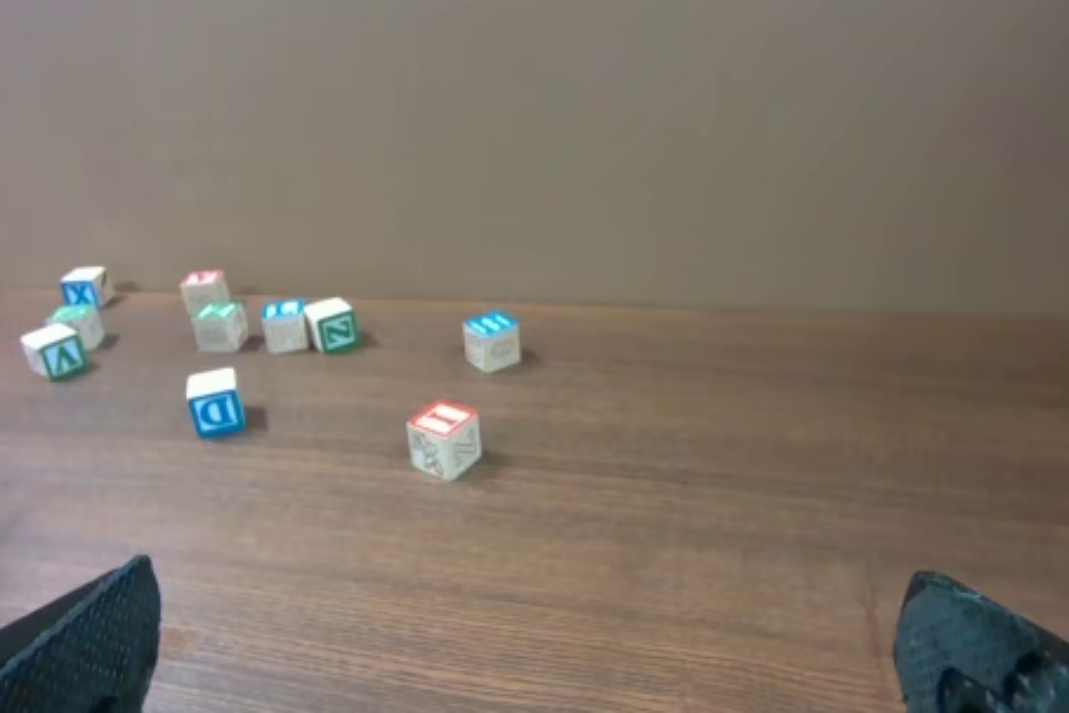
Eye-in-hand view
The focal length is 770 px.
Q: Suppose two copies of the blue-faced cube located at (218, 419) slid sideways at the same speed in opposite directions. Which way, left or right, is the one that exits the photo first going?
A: Left
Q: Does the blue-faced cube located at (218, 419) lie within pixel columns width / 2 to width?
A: No
